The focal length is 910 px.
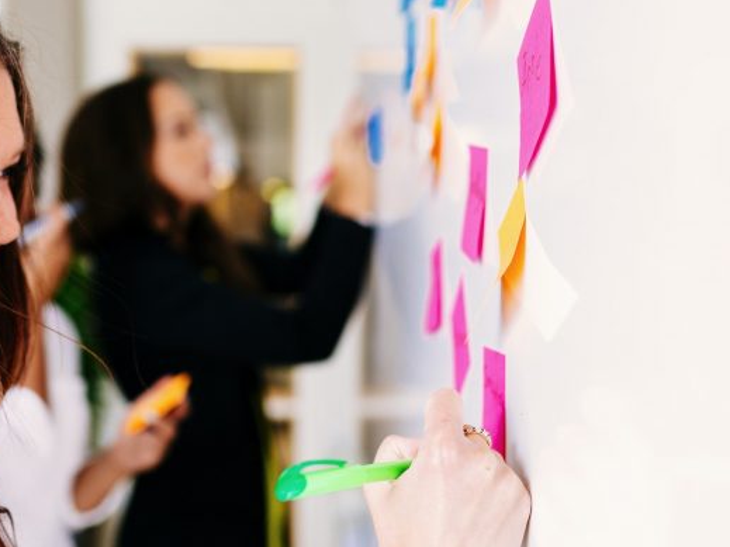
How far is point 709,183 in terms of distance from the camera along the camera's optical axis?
1.02 feet

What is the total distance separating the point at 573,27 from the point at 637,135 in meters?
0.10

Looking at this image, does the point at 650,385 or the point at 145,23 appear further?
the point at 145,23

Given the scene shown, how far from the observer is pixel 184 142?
1.58m

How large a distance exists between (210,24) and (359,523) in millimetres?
1513

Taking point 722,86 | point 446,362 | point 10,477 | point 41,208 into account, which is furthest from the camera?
point 41,208

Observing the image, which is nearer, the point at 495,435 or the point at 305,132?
the point at 495,435

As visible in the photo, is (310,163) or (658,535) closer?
(658,535)

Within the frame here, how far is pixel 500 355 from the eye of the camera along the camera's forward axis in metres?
0.59

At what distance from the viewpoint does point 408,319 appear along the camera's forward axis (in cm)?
120

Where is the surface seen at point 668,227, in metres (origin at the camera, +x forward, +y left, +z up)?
(0.34, -0.11, 0.02)

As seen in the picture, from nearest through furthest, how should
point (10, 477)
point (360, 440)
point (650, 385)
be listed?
point (650, 385), point (10, 477), point (360, 440)

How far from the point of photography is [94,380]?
6.72ft

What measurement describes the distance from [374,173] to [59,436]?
68 centimetres

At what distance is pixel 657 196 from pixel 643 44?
62 millimetres

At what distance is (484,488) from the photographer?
0.51 meters

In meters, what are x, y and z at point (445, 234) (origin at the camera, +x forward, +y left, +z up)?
(0.86, -0.08, 0.04)

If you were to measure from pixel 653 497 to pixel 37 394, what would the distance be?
1.22 m

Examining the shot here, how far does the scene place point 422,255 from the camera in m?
1.02

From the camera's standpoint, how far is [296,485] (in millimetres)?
525

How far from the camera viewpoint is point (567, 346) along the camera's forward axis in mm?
458

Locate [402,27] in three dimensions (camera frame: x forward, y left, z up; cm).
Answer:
(114, -5, 31)

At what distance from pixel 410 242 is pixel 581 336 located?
703 millimetres
